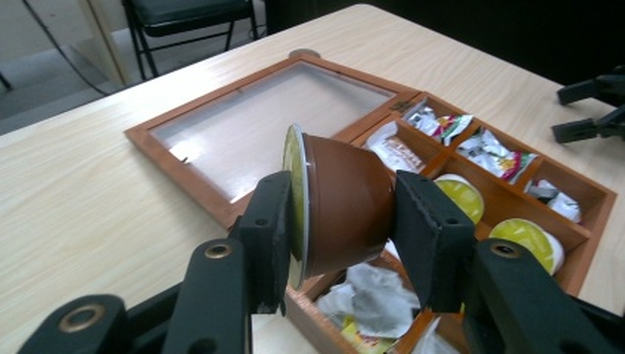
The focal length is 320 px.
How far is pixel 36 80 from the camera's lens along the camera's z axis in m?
1.34

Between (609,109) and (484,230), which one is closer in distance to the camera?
(484,230)

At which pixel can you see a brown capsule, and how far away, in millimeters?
[347,201], 90 millimeters

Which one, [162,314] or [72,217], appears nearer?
[162,314]

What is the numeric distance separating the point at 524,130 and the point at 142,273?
45.1 centimetres

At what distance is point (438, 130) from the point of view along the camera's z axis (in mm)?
315

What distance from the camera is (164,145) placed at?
1.014 ft

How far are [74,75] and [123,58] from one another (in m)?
0.23

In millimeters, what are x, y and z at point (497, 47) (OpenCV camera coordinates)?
(406, -284, 698)

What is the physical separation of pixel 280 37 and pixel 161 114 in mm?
253

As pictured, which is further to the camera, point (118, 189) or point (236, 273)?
point (118, 189)

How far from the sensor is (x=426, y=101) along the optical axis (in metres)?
0.35

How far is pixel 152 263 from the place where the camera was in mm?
254

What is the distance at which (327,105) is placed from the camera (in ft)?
1.31

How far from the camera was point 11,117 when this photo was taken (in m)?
1.19

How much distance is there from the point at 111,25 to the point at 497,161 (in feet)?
5.15

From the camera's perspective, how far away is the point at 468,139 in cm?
30.4

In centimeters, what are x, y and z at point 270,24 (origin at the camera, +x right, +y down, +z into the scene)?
(-16.6, -60.1, 125.4)
